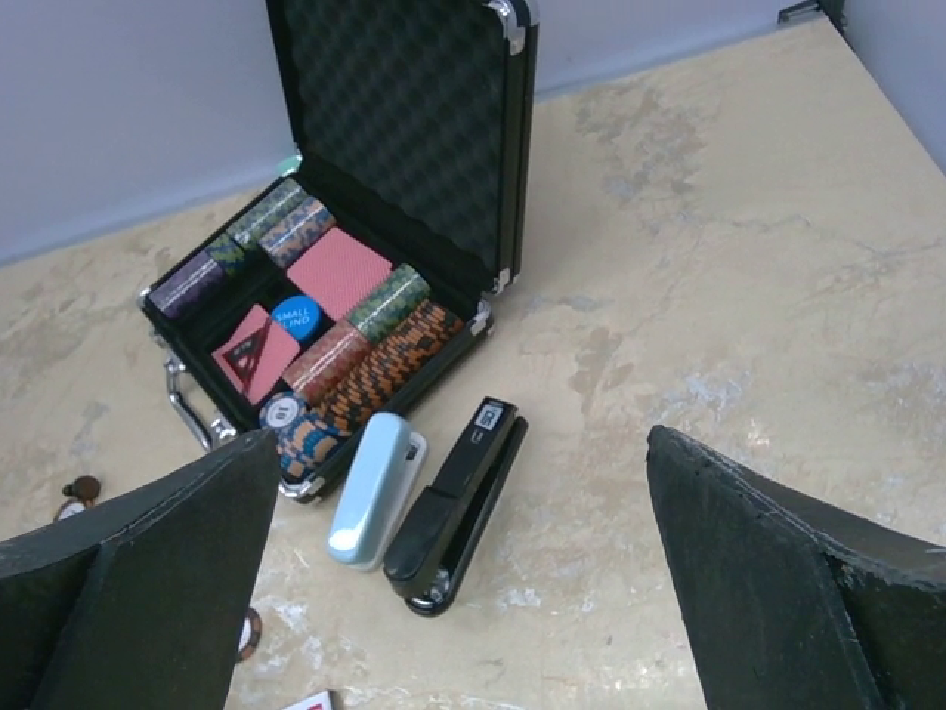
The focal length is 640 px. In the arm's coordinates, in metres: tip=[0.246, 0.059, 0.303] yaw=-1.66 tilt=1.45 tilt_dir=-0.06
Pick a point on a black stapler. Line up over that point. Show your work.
Black stapler: pixel (427, 558)
Where the gripper would land: (597, 688)
Offset right in the image ≈ -0.086 m
Offset up in the image ≈ 0.067 m
Image right, in the arm's axes = (cos(yaw), sin(yaw)) = (cos(-1.66), sin(-1.66)) = (-0.089, -0.996)
Image up, in the arm's axes = (-sin(yaw), cos(yaw)) = (0.996, -0.089)
Move = offset right * image right + offset up * image up = -0.086 * (-0.089, -0.996) + 0.067 * (0.996, -0.089) = (0.074, 0.080) m
Goal = tip + move = (0.246, 0.059) + (0.074, 0.080) = (0.320, 0.139) m
Distance to move = sqrt(0.074^2 + 0.080^2) = 0.109 m
Lined up to begin with (within 0.02 m)? 0.109 >= 0.02, so no
